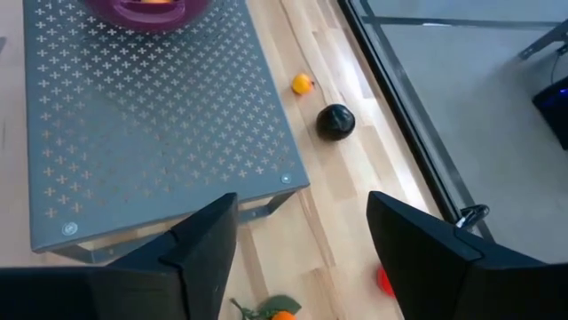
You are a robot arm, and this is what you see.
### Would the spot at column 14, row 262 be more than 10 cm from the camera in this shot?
Yes.

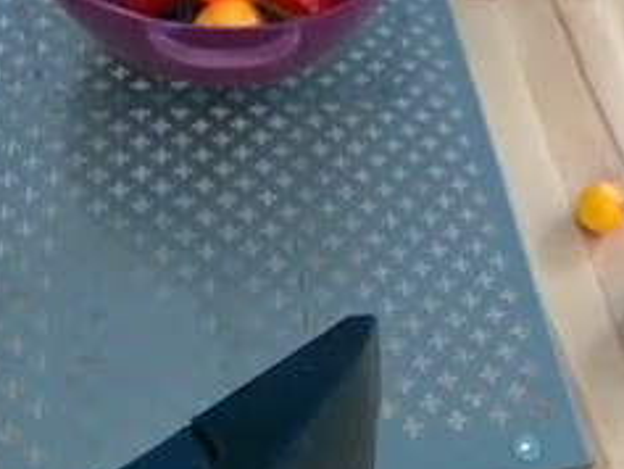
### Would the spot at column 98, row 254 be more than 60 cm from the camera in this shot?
No.

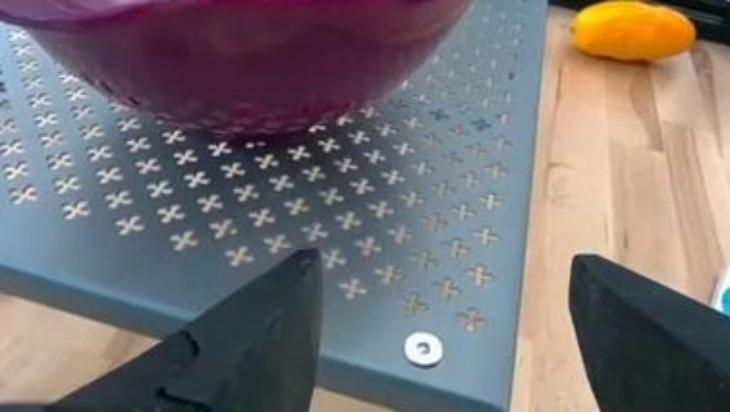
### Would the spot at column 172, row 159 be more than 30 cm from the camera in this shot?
No.

